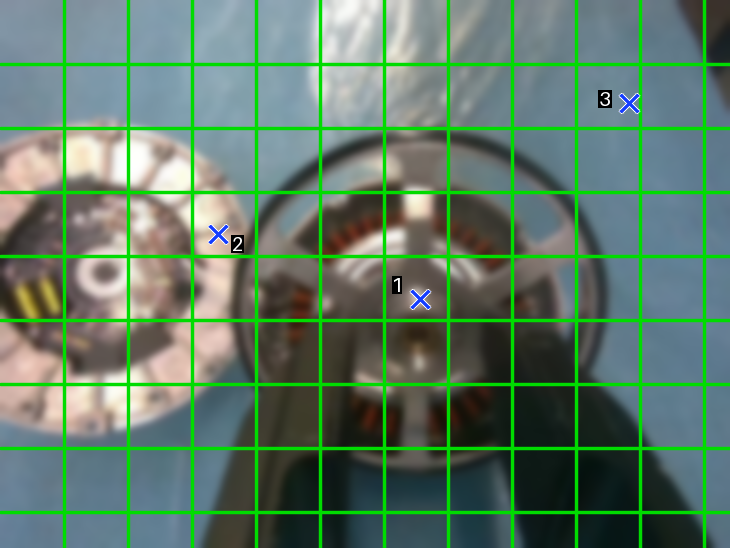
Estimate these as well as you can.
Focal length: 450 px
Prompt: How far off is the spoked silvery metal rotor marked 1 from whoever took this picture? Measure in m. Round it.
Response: 0.10 m

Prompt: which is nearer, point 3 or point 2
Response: Point 2

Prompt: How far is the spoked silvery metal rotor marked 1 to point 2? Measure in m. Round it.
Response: 0.07 m

